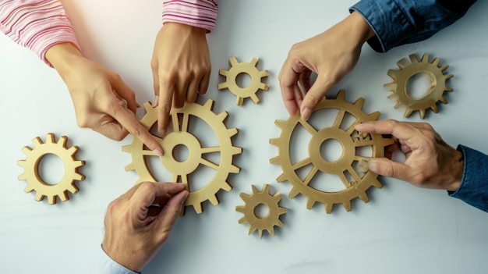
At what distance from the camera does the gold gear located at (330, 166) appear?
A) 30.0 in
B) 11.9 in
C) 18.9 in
A)
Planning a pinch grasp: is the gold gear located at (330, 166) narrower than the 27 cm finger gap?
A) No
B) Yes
B)
